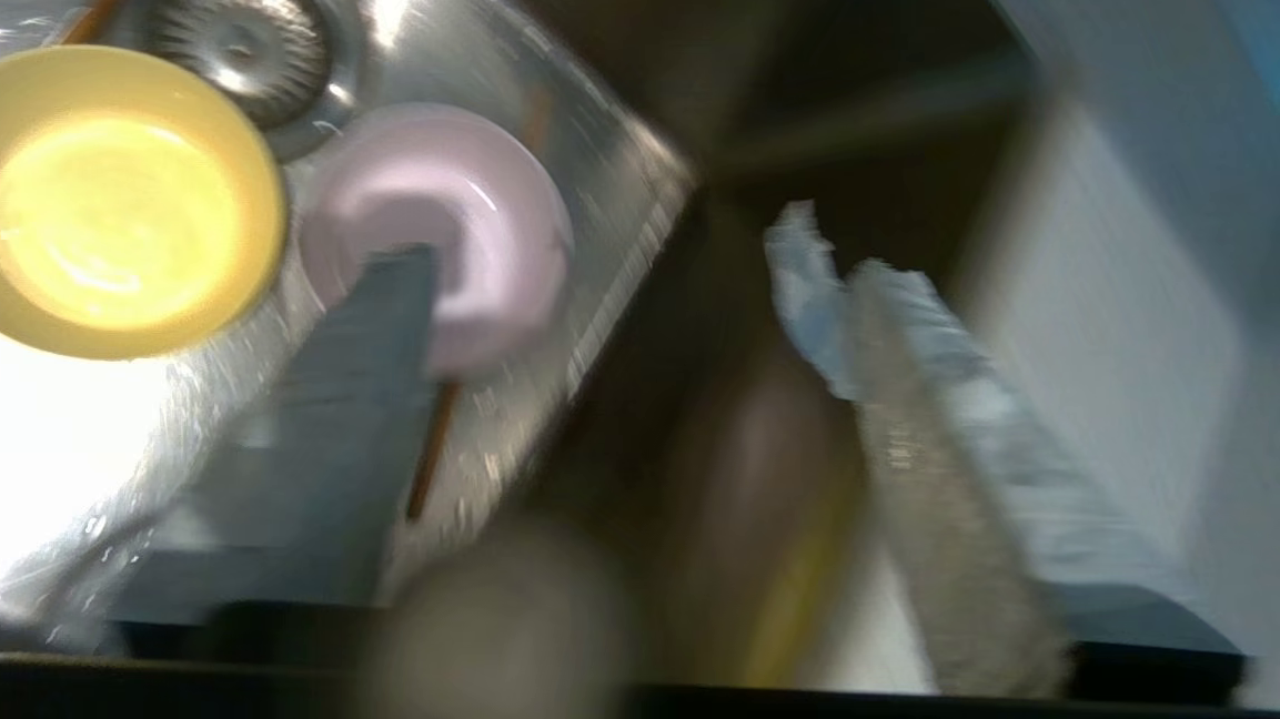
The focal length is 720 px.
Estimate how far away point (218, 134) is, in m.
0.29
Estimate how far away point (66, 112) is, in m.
0.27
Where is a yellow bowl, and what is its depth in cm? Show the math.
Position in the image: (93, 190)
Opposite edges: (69, 354), (120, 49)
Size in pixels = √((120 − 69)² + (354 − 49)²) = 309 px
Physical size ≈ 11.9 cm
Depth = focal length × physical size / size in pixels = 720 × 11.9 / 309 = 27.7 cm
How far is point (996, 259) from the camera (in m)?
0.24
